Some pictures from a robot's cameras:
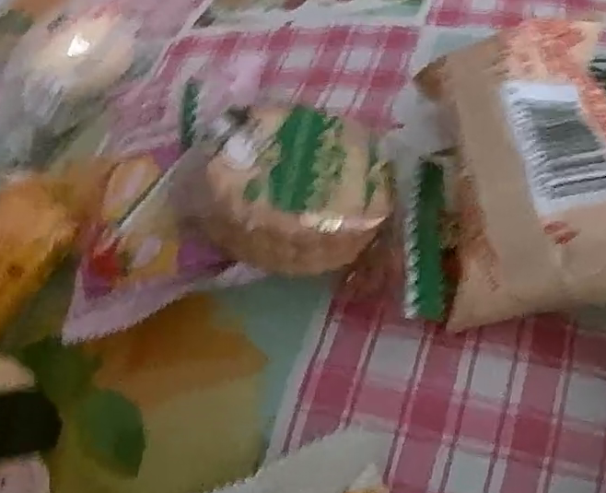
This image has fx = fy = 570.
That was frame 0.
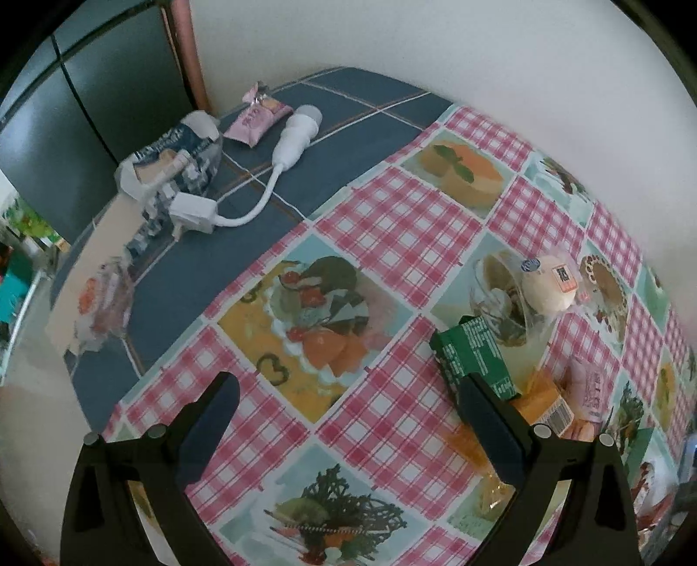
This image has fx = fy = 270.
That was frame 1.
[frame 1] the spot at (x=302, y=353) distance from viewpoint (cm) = 20
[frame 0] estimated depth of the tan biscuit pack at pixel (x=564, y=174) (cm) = 12
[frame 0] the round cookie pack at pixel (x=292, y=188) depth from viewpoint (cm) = 14
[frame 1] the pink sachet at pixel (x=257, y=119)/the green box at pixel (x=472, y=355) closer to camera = green box
